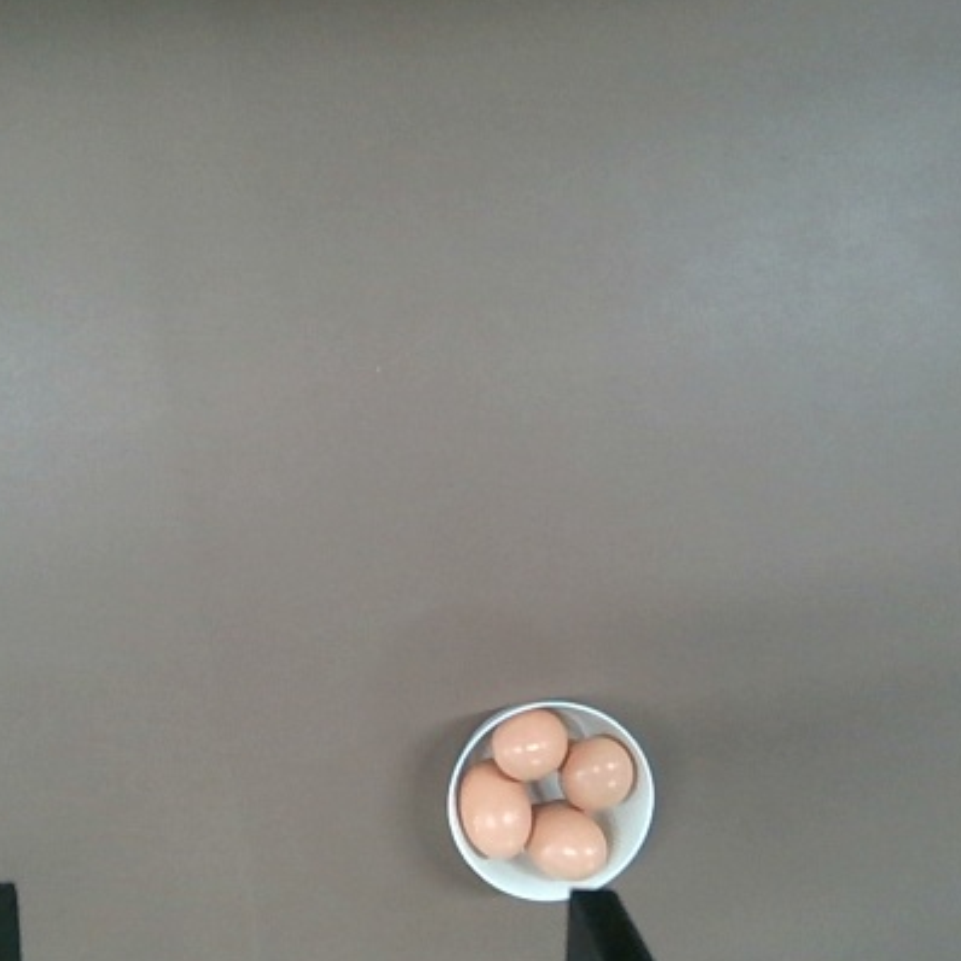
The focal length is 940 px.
Operator: I'm wondering whether the orange-brown egg at x=602, y=769 is less wide than 60 mm. (yes/no)
Robot: Yes.
Operator: What distance is there between the orange-brown egg at x=602, y=769 and the bowl at x=515, y=877?
Robot: About 81 mm.
Operator: What's the distance to the orange-brown egg at x=602, y=769 from the camera position?
Robot: About 534 mm.
